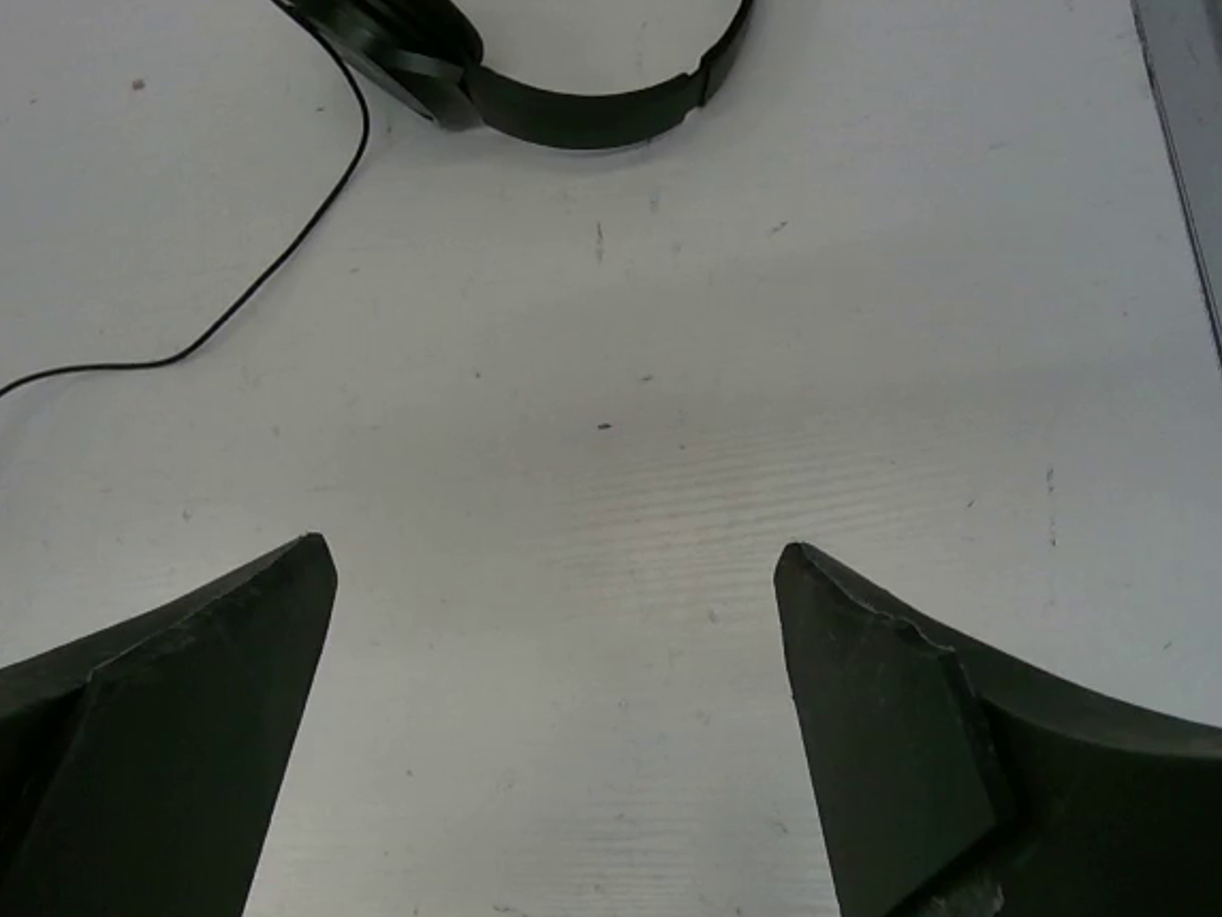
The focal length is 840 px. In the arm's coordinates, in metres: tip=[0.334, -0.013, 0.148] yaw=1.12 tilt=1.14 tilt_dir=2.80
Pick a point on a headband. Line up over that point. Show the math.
Headband: at (588, 105)
Going straight down, the gripper lands at: (660, 614)
Gap right in the picture: about -0.017 m
Gap up in the picture: about 0.167 m
Picture right, in the arm's axes = (cos(yaw), sin(yaw)) = (cos(1.12), sin(1.12)) = (0.436, 0.900)
Picture up, in the arm's axes = (-sin(yaw), cos(yaw)) = (-0.900, 0.436)
Move = gap right * picture right + gap up * picture up = -0.017 * (0.436, 0.900) + 0.167 * (-0.900, 0.436) = (-0.158, 0.058) m
Target = tip + move = (0.334, -0.013) + (-0.158, 0.058) = (0.176, 0.045) m
Length of the move = sqrt((-0.158)^2 + 0.058^2) = 0.168 m
Lined up already (within 0.02 m)? 0.168 >= 0.02, so no
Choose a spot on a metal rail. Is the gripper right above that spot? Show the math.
Metal rail: at (1208, 201)
Going straight down, the gripper lands at: (660, 614)
Gap right in the picture: about 0.180 m
Gap up in the picture: about 0.131 m
Picture right, in the arm's axes = (cos(yaw), sin(yaw)) = (cos(1.12), sin(1.12)) = (0.436, 0.900)
Picture up, in the arm's axes = (-sin(yaw), cos(yaw)) = (-0.900, 0.436)
Move = gap right * picture right + gap up * picture up = 0.180 * (0.436, 0.900) + 0.131 * (-0.900, 0.436) = (-0.039, 0.219) m
Target = tip + move = (0.334, -0.013) + (-0.039, 0.219) = (0.295, 0.206) m
Length of the move = sqrt((-0.039)^2 + 0.219^2) = 0.222 m
Lined up (within 0.02 m)? 0.222 >= 0.02, so no
